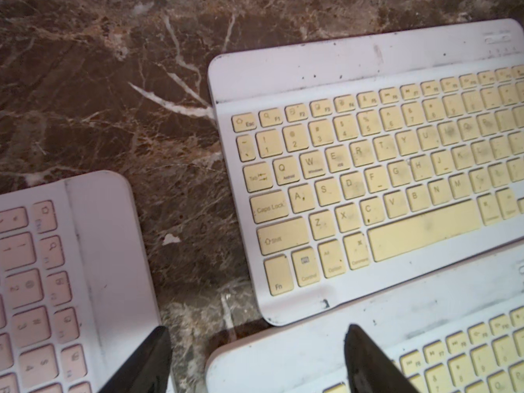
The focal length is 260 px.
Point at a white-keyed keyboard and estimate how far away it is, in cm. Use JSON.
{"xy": [398, 167], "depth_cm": 16.9}
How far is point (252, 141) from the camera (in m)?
0.153
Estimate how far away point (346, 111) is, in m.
0.168
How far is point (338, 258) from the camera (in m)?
0.156
